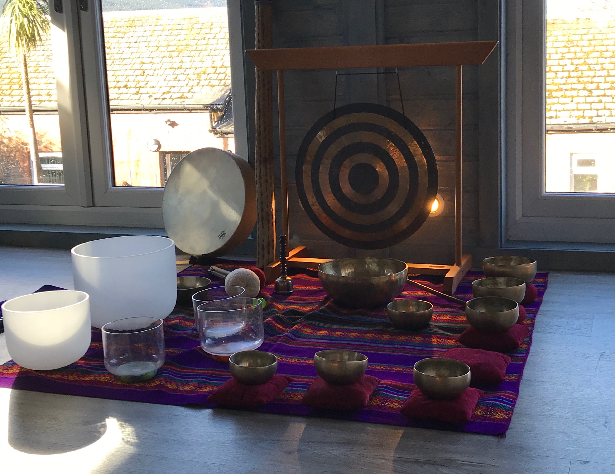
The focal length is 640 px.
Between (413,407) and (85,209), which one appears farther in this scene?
(85,209)

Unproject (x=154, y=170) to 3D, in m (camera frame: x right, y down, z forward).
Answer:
(-0.68, -0.30, 2.89)

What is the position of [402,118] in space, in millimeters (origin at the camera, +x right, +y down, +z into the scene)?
(315, -391, 2141)

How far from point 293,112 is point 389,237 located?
65 centimetres

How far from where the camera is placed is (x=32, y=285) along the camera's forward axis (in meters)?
2.21

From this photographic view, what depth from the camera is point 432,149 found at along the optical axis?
2.27 m

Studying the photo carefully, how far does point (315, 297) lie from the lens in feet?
6.56

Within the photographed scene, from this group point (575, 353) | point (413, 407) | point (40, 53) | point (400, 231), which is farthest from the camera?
point (40, 53)

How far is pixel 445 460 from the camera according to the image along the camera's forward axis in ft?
3.46

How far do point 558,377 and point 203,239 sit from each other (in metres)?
1.43

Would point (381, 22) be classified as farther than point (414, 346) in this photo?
Yes

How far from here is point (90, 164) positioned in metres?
2.92

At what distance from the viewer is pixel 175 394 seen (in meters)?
1.34

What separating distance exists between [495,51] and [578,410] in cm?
138

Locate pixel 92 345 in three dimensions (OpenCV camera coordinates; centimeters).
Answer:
(-55, 28, 166)

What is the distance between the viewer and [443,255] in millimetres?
2385

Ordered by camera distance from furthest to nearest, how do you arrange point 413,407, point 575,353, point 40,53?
1. point 40,53
2. point 575,353
3. point 413,407

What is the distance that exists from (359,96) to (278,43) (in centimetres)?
39

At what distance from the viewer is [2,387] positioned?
142cm

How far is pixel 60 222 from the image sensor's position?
3000 mm

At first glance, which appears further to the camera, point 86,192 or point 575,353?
point 86,192

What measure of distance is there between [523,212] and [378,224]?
2.02 ft

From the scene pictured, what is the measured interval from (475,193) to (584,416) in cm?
123
